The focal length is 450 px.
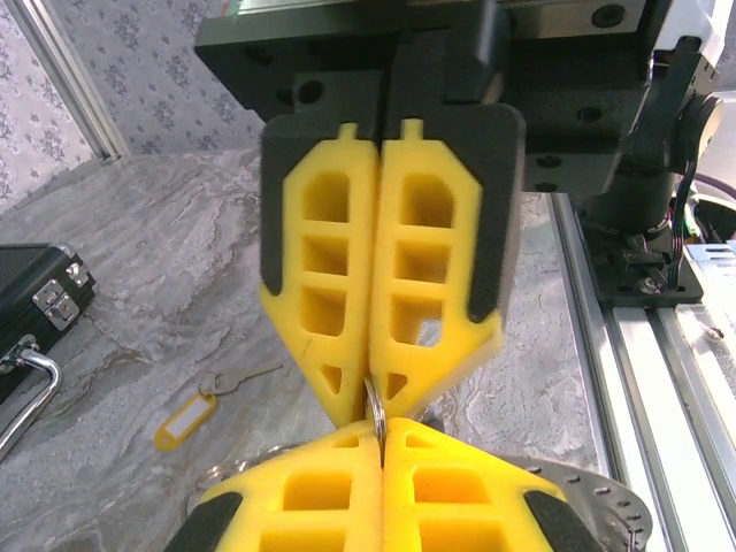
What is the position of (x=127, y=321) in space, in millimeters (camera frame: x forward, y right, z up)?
(405, -223, -40)

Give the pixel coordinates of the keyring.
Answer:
(376, 405)

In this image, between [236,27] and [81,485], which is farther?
[81,485]

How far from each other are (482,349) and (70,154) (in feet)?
2.873

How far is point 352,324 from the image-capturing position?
9.3cm

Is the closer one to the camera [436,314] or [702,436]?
[436,314]

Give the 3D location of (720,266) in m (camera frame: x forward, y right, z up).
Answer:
(0.347, 0.270, 0.008)

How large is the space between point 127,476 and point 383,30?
12.23 inches

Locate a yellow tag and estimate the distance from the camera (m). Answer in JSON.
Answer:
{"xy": [186, 420], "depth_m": 0.312}

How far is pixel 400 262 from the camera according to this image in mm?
91

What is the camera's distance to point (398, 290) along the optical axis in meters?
0.089

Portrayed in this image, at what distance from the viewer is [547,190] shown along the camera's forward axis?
13.5 centimetres

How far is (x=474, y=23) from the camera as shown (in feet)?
0.274

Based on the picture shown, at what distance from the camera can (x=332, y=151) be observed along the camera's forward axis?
0.092 m

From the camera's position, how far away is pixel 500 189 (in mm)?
82

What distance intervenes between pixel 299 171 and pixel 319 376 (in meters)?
0.043

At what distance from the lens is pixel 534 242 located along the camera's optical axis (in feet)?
1.324

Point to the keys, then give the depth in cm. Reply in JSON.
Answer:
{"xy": [244, 375], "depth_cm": 33.6}

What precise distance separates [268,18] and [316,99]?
20mm

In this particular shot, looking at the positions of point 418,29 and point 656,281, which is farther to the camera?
point 656,281
